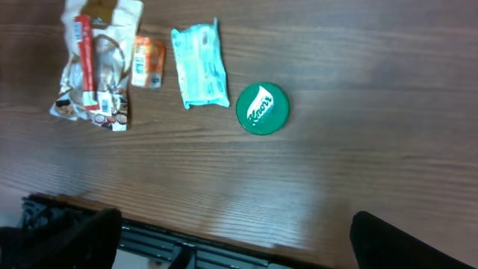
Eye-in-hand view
Question: Report x, y, z in cm for the orange packet, relative to the camera, with axes x right, y down, z forward.
Answer: (-12.9, -12.7, 36.0)

Question: With the camera at the origin and axes x right, y down, z forward, what are the coordinates of the teal wipes pack in cm?
Answer: (-6.0, -13.5, 36.5)

